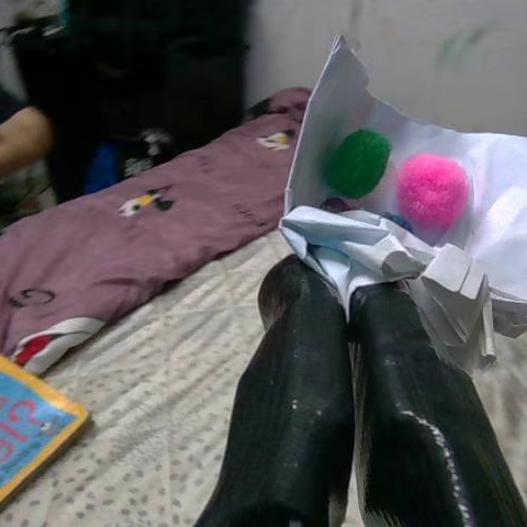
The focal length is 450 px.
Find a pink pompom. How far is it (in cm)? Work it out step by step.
Position in the image: (432, 190)
Edges: (395, 186), (468, 201)
Apparent size = sqrt((468 - 395)^2 + (201 - 186)^2) = 75 px
Actual size: about 2.2 cm
Depth = focal length * actual size / apparent size = 450 * 2.2 / 75 = 13.2 cm
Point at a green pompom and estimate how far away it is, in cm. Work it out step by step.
Position in the image: (357, 164)
Edges: (339, 195), (371, 131)
Apparent size = sqrt((371 - 339)^2 + (195 - 131)^2) = 72 px
Actual size: about 2.1 cm
Depth = focal length * actual size / apparent size = 450 * 2.1 / 72 = 13.1 cm
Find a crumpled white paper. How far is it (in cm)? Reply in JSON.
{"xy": [479, 220], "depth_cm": 13.0}
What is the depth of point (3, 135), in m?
1.094
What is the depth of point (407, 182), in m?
0.127
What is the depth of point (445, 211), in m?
0.124
